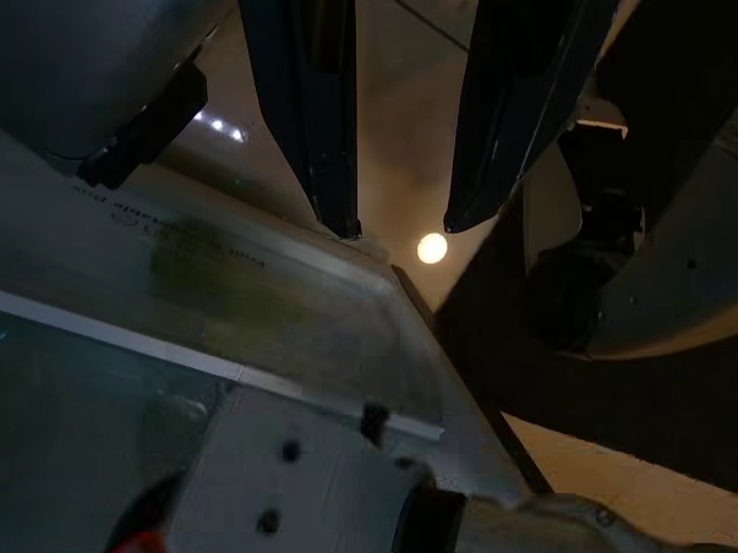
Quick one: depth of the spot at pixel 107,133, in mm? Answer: Close to 242 millimeters.
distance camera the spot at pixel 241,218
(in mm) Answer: About 612 millimeters from the camera.
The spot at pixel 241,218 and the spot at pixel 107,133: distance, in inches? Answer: They're about 14.6 inches apart.
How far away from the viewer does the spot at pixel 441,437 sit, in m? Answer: Close to 0.405 meters.
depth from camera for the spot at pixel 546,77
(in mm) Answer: It's about 71 millimeters away.
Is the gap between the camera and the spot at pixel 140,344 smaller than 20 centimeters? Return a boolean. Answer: False
